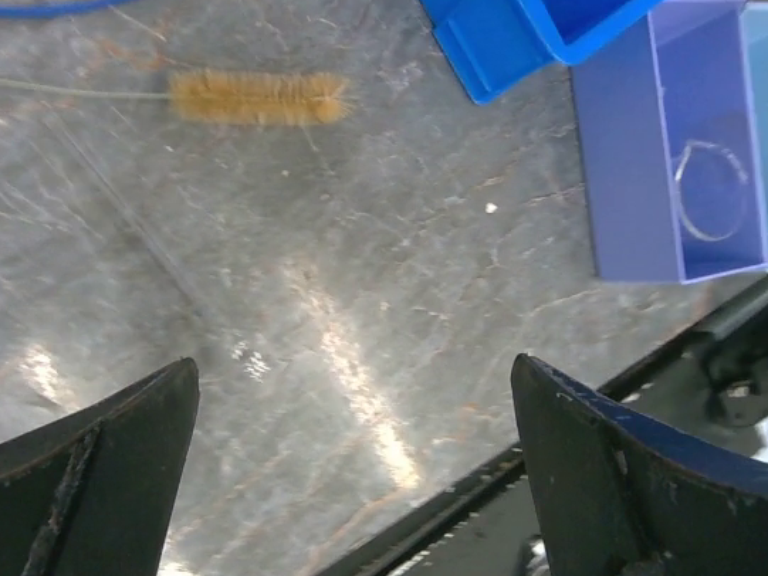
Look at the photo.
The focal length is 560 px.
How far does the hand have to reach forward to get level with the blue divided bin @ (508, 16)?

About 0.218 m

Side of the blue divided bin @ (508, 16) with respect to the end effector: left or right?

Right

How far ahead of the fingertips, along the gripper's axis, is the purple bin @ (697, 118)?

About 0.252 m

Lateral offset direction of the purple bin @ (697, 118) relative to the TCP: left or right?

Right

